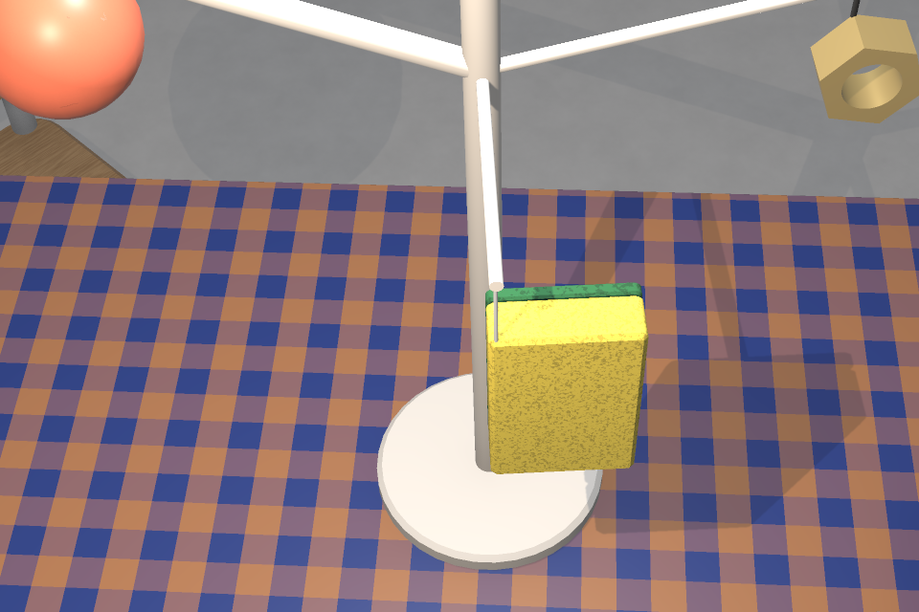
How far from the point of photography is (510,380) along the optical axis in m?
0.61

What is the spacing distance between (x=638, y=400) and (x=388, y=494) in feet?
0.86

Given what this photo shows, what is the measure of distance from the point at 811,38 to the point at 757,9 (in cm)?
193.6

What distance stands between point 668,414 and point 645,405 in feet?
0.05

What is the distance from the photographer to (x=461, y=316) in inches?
37.20

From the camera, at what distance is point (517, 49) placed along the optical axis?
2471 mm

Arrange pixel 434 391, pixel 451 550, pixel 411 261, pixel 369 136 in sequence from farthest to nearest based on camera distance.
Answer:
pixel 369 136, pixel 411 261, pixel 434 391, pixel 451 550

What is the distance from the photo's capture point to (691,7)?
8.277 feet

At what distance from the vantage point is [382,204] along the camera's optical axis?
1004 millimetres

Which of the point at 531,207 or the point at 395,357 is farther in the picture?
the point at 531,207

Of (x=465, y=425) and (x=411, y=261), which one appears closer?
(x=465, y=425)

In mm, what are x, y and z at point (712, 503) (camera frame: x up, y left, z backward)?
(-110, -141, -858)

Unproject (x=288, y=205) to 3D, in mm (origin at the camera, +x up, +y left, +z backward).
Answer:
(66, 111, -1006)

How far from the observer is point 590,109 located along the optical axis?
7.812 ft

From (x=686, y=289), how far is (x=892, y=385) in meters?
0.14

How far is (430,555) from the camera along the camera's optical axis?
838mm

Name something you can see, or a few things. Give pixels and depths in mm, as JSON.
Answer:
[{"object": "sponge", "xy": [565, 377], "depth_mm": 606}]

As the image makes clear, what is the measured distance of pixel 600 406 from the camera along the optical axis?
0.62 metres
